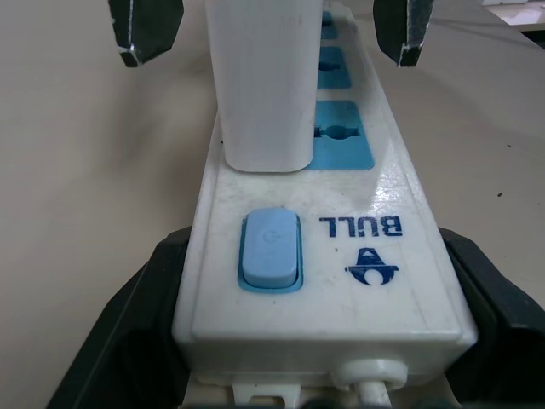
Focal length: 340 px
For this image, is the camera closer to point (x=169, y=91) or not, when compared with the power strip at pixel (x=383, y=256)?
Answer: no
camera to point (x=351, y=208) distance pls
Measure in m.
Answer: 0.081 m or so.
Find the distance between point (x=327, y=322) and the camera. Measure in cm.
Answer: About 6.2 cm from the camera.
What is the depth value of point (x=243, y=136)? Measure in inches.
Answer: The camera is 3.2 in from point (x=243, y=136).
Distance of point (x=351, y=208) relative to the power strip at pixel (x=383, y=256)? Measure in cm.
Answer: Looks like 1.5 cm.
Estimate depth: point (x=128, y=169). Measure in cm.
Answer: Close to 14.3 cm.
